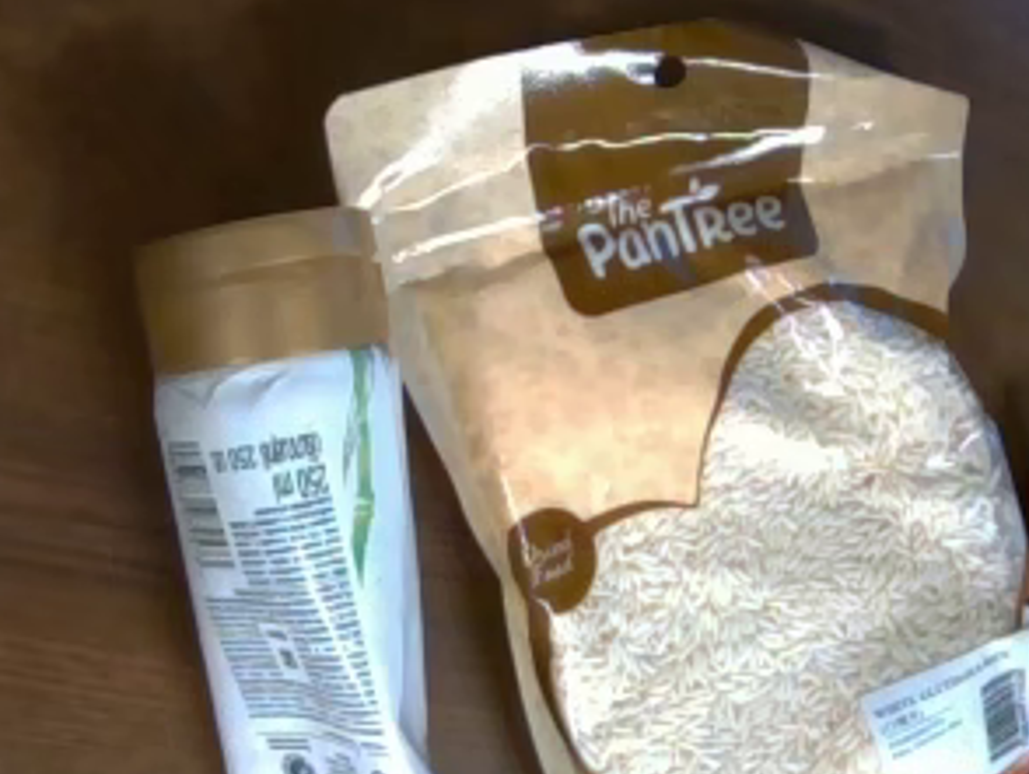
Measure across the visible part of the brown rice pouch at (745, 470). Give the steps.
Actual span ≈ 12.8 cm
Edges: (492, 558), (972, 392)
Span in pixels = √((972 − 492)² + (558 − 392)²) = 508 px
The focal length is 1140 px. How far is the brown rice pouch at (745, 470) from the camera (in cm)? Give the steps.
Distance from the camera = focal length × actual span ÷ span in pixels = 1140 × 12.8 ÷ 508 = 28.7 cm
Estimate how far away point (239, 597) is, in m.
0.22
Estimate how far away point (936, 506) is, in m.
0.29
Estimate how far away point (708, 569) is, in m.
0.27
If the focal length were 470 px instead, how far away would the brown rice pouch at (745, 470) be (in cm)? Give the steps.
Distance from the camera = focal length × actual span ÷ span in pixels = 470 × 12.8 ÷ 508 = 11.8 cm
